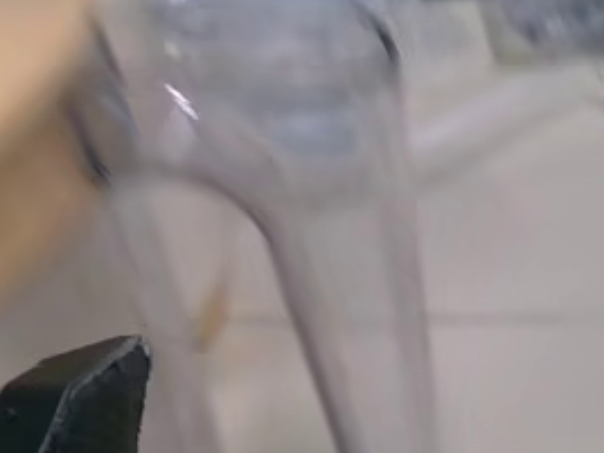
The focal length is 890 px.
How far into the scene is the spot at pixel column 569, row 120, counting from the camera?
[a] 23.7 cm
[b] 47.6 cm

b

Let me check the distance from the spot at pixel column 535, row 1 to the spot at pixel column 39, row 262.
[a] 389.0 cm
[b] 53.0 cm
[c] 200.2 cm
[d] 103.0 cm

b

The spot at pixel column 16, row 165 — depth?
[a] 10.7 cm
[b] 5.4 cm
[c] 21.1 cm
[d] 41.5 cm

a

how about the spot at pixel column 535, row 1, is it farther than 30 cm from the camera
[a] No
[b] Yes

b

